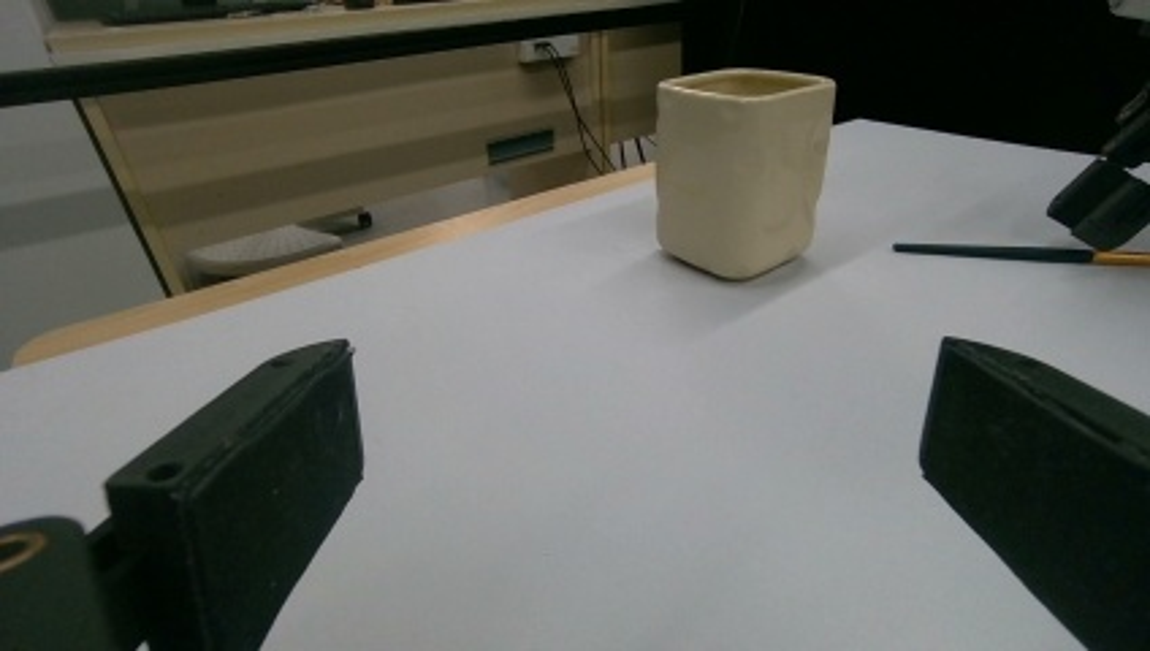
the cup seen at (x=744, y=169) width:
10 centimeters
